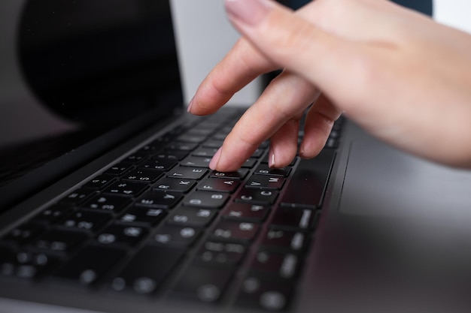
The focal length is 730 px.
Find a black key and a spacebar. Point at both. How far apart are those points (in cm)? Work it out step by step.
Black key: pixel (147, 269), depth: about 25.1 cm
Spacebar: pixel (308, 182), depth: about 32.2 cm
Offset across the image: about 6.9 cm
Depth offset = 32.2 - 25.1 = 7.1 cm
Straight-line distance = sqrt(offset across the image^2 + depth offset^2) = sqrt(6.9^2 + 7.1^2) = 9.9 cm
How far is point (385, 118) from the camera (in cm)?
25.8
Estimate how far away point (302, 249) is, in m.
0.262
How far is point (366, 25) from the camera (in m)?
0.276
